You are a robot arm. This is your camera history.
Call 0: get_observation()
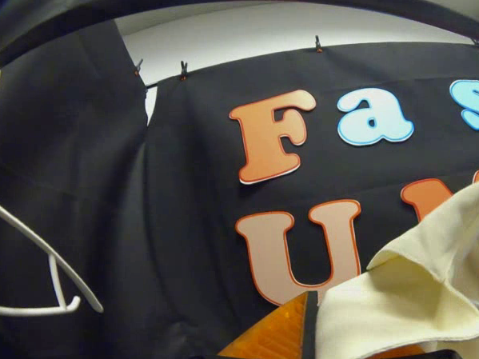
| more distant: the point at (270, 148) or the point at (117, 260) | the point at (270, 148) |
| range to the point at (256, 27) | 171 centimeters |
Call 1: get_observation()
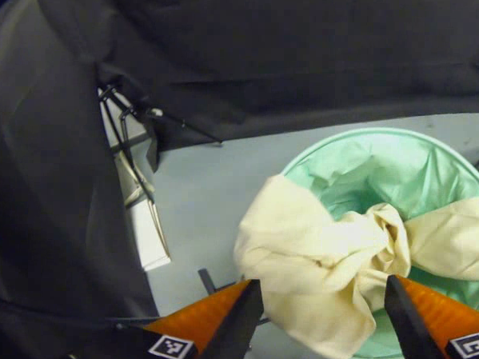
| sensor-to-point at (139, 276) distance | 76 centimeters |
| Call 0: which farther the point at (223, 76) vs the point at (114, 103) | the point at (223, 76) |
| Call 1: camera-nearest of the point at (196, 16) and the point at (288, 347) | the point at (196, 16) |
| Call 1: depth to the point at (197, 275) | 75 centimeters |
